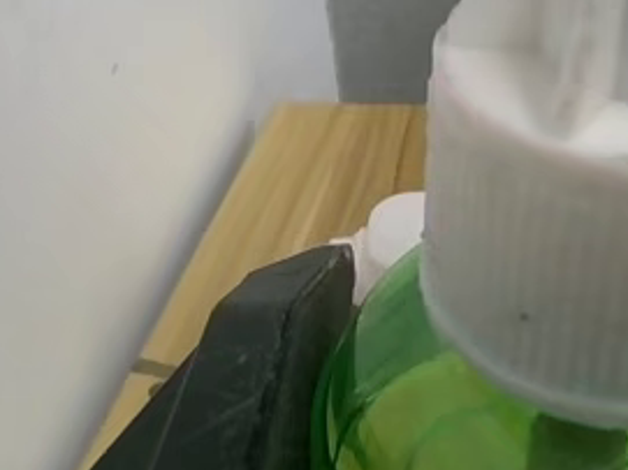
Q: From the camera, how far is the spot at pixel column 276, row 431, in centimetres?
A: The spot at pixel column 276, row 431 sits 6.7cm from the camera.
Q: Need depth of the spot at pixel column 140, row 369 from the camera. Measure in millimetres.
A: The estimated depth of the spot at pixel column 140, row 369 from the camera is 424mm.
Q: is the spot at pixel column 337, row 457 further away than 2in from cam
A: yes
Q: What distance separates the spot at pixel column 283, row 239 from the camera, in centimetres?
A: Relative to the camera, the spot at pixel column 283, row 239 sits at a depth of 47.3cm.
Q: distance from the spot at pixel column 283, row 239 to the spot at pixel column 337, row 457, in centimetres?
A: The distance separating the spot at pixel column 283, row 239 and the spot at pixel column 337, row 457 is roughly 40.5cm.
